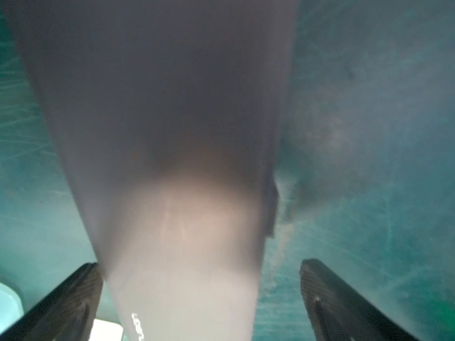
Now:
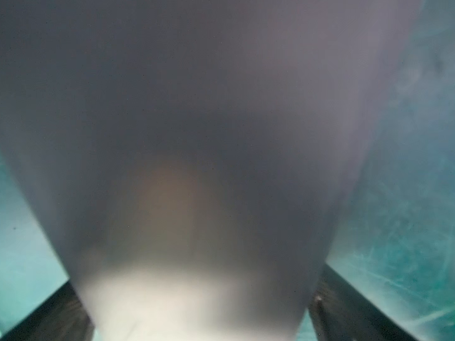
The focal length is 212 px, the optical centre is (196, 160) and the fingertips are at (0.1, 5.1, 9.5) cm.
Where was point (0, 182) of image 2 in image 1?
[35, 163]
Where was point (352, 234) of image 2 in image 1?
[308, 207]
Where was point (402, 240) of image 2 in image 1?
[349, 213]
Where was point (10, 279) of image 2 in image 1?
[34, 250]
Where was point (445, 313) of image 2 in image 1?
[398, 283]
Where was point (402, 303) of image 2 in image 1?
[361, 273]
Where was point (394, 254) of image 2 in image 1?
[345, 226]
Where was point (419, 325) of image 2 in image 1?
[380, 295]
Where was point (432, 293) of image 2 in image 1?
[384, 263]
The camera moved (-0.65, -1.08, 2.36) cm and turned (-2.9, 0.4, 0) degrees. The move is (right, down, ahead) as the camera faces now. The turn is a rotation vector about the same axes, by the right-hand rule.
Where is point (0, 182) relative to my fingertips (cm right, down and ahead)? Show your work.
Match in image 1: (35, 163)
Lens distortion: small
Without the rotation = (35, 163) rotated by (2.9, -0.4, 0) degrees = (33, 152)
Parallax in x = 33 - 0 = 33 px
Pixels from centre = 33 - 196 = -163 px
Depth = (focal length * move right - pixels from centre * move ahead) / parallax = (212 * (-0.65) - (-163) * 2.36) / 33 = (-137.8 - (-384.68)) / 33 = 246.88 / 33 = 7.5 cm
Right of the camera = (x - centre x) * depth / focal length = (0 - 196) * 7.5 / 212 = -6.9 cm
Down from the camera = (y - centre y) * depth / focal length = (182 - 160) * 7.5 / 212 = 0.8 cm
From the fingertips = (right, down, depth) - fingertips = (-6.9, 0.8, 7.5) - (0.1, 5.1, 9.5) = (-7.0, -4.3, -2.0) cm
Between the fingers? no
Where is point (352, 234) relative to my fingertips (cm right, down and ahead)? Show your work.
Match in image 1: (308, 207)
Lens distortion: small
Without the rotation = (308, 207) rotated by (2.9, -0.4, 0) degrees = (305, 196)
Parallax in x = 305 - 352 = -47 px
Pixels from centre = 305 - 196 = 109 px
Depth = (focal length * move right - pixels from centre * move ahead) / parallax = (212 * (-0.65) - 109 * 2.36) / (-47) = (-137.8 - 257.24) / (-47) = -395.04 / (-47) = 8.4 cm
Right of the camera ~ 6.2 cm
Down from the camera ~ 2.7 cm
From the fingertips = (right, down, depth) - fingertips = (6.2, 2.7, 8.4) - (0.1, 5.1, 9.5) = (6.1, -2.4, -1.1) cm
Between the fingers? no
